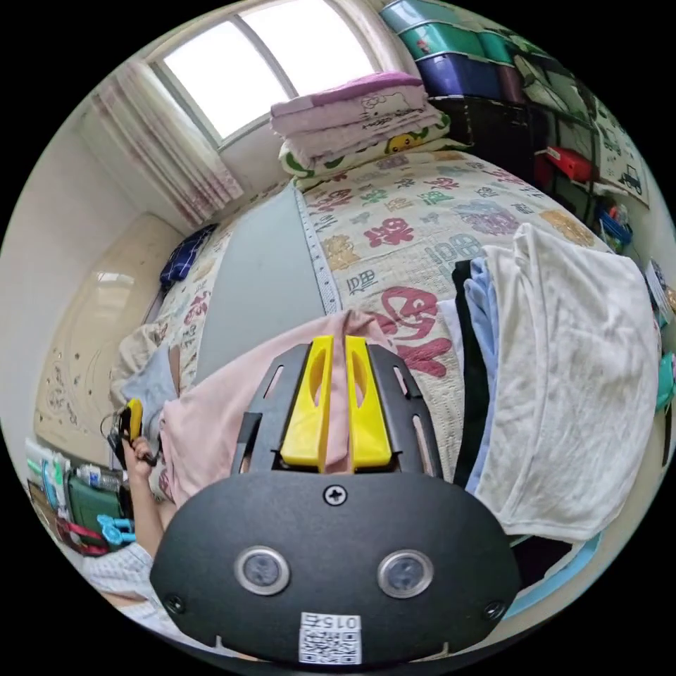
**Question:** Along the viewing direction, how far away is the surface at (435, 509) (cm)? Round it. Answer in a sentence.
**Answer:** The distance from the camera to the surface at (435, 509) is 4 centimeters.

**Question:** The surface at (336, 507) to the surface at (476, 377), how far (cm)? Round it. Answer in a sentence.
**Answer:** A straight line from the surface at (336, 507) to the surface at (476, 377) would be 29 centimeters long.

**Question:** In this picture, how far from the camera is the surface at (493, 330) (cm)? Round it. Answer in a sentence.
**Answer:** The camera is separated from the surface at (493, 330) by 21 centimeters.

